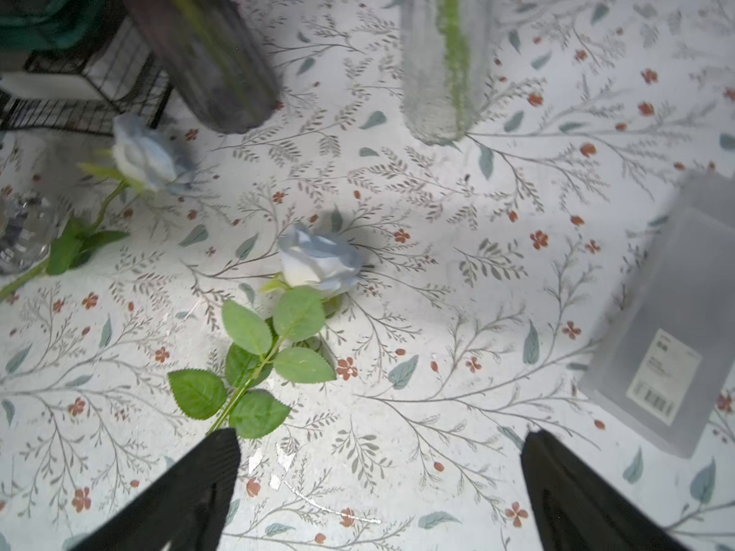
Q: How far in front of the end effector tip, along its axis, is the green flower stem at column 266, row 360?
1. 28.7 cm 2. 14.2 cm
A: 2
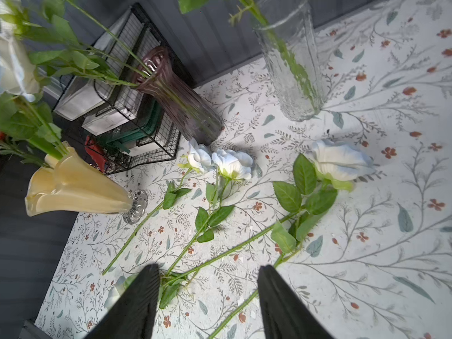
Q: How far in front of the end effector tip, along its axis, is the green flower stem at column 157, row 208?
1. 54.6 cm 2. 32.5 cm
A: 2
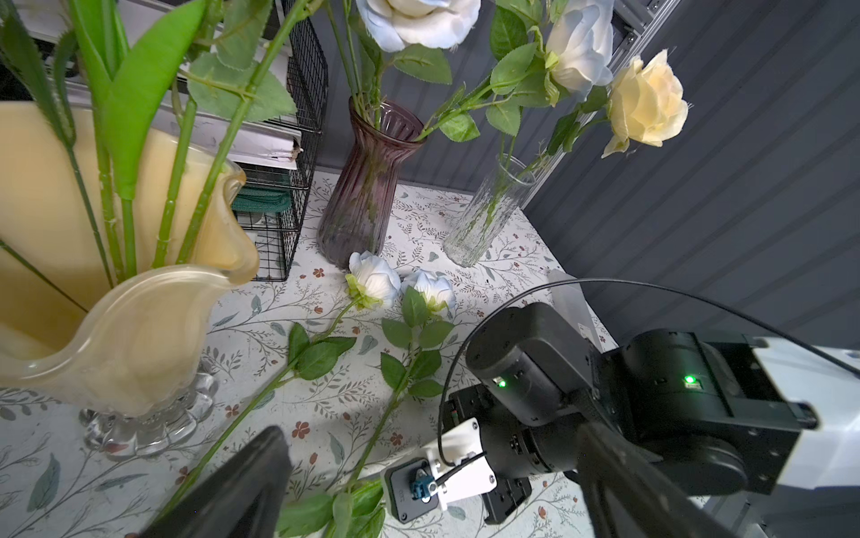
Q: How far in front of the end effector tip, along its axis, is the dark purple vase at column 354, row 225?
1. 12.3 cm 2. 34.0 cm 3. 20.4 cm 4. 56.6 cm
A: 2
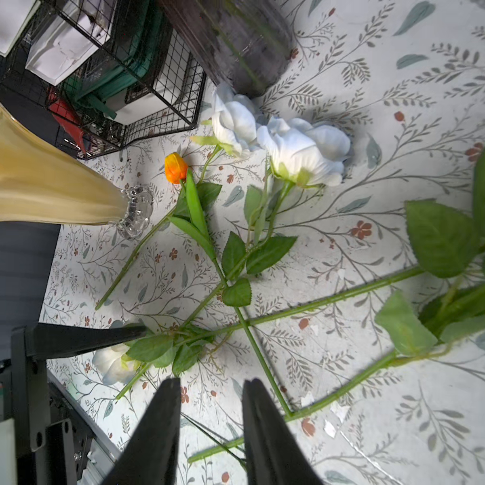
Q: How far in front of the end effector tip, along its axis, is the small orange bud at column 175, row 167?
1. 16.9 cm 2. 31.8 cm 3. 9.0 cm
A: 2
